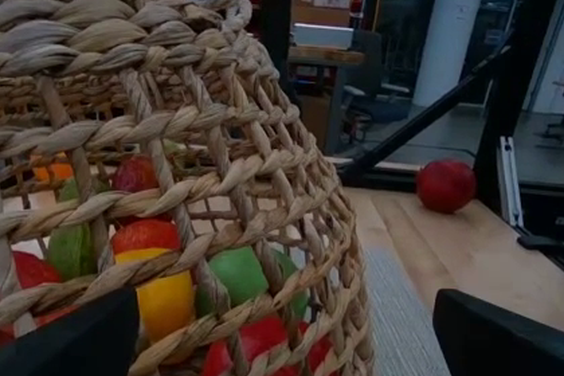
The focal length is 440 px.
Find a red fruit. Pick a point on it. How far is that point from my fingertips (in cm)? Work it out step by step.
Where the fingertips would meet: at (296, 311), depth ≈ 11.0 cm
Red fruit: at (445, 177), depth ≈ 66.4 cm
Ahead = object depth − fingertip depth = 66.4 − 11.0 = 55.4 cm
Right of the fingertips ≈ 28.0 cm
Down from the fingertips ≈ -10.7 cm
Total distance = √(ahead² + right² + down²) = √(55.4² + 28.0² + (-10.7)²) = 63.0 cm
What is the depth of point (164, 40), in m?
0.16
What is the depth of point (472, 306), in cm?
9.3
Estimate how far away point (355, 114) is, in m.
3.42
